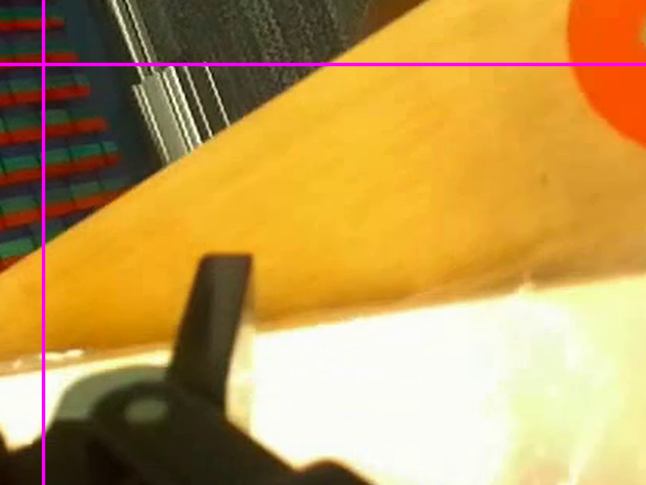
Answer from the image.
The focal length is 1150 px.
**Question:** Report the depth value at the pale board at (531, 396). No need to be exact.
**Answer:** 22 cm

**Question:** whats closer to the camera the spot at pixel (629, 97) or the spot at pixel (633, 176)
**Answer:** the spot at pixel (629, 97)

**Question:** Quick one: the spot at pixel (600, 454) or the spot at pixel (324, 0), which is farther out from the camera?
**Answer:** the spot at pixel (324, 0)

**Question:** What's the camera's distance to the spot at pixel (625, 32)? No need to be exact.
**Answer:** 16 cm

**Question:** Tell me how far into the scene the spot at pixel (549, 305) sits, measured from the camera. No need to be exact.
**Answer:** 22 cm

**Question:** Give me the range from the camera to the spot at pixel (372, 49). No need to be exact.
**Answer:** 24 cm

